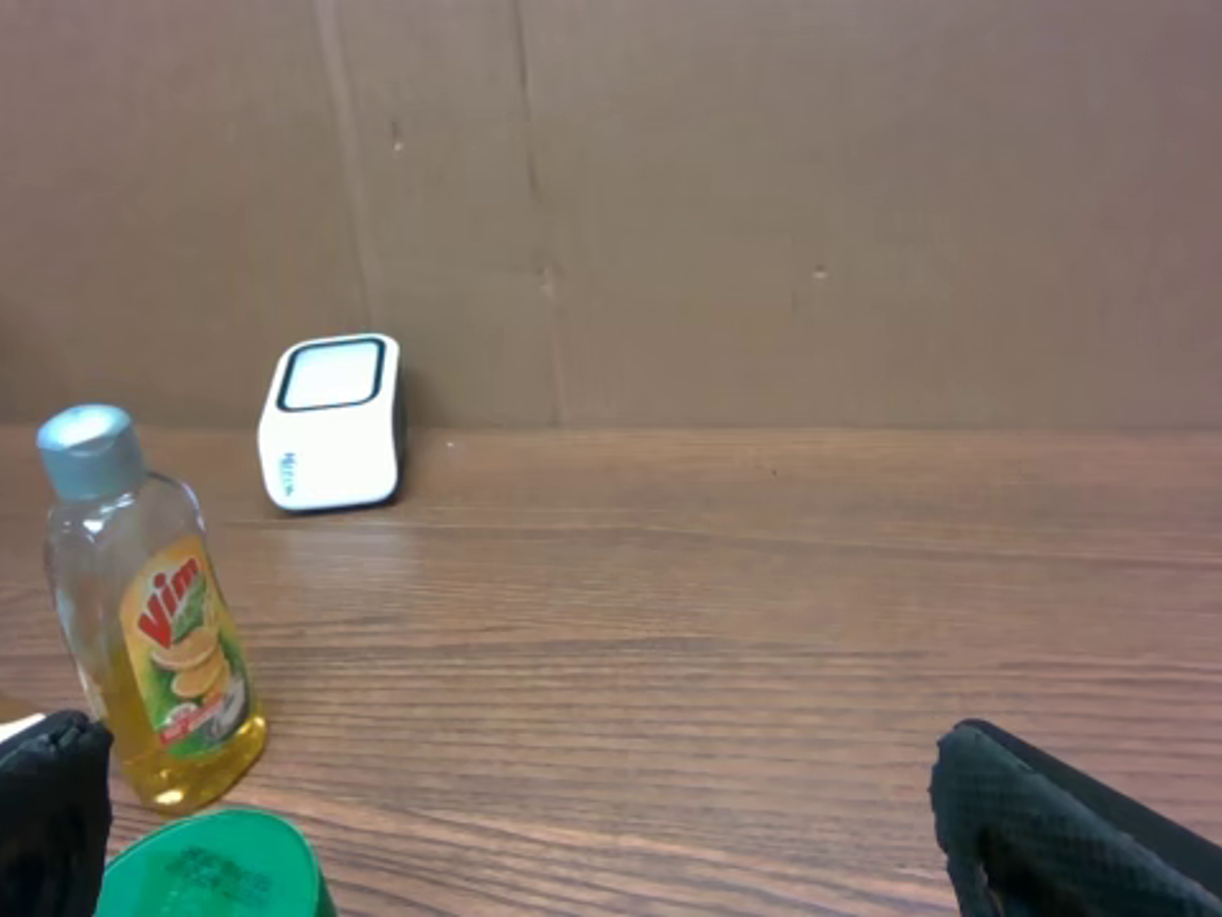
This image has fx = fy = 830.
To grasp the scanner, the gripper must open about 9 cm.
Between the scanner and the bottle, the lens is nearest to the bottle.
